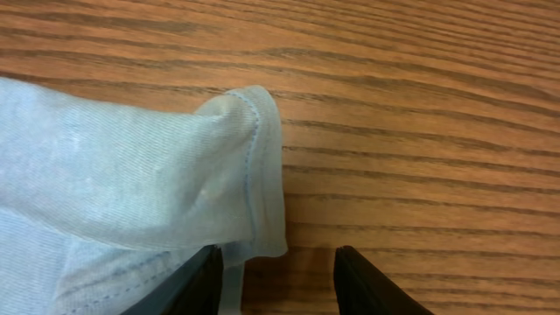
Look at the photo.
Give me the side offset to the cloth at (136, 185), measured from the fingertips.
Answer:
0.051 meters left
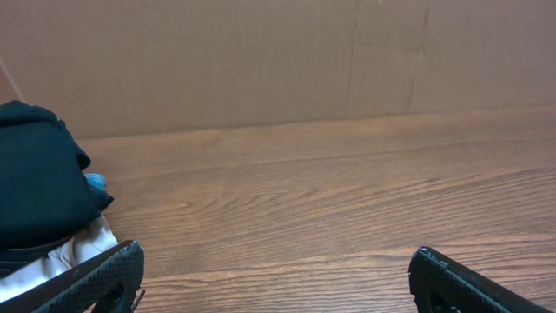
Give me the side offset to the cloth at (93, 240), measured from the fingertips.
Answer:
0.192 meters left
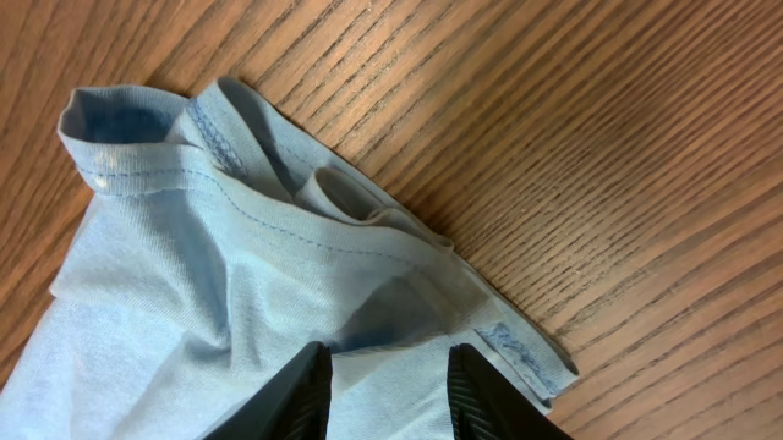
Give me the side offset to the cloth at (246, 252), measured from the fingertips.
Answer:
0.048 meters left
